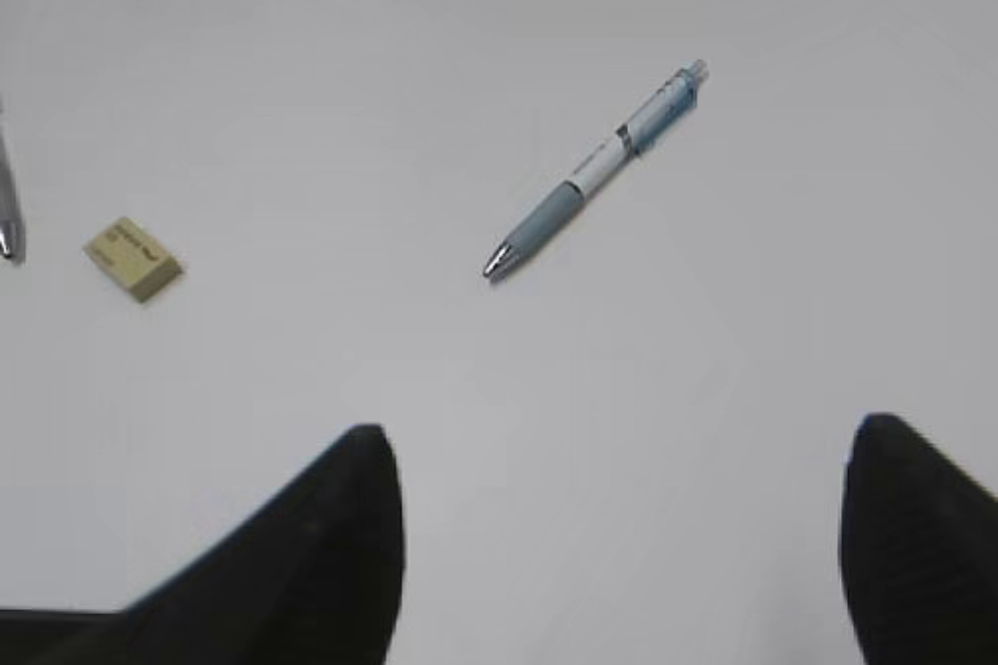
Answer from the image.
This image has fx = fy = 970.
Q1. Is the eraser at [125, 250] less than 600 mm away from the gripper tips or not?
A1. yes

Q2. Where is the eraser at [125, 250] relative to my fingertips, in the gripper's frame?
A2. 194 mm left, 72 mm down and 266 mm forward

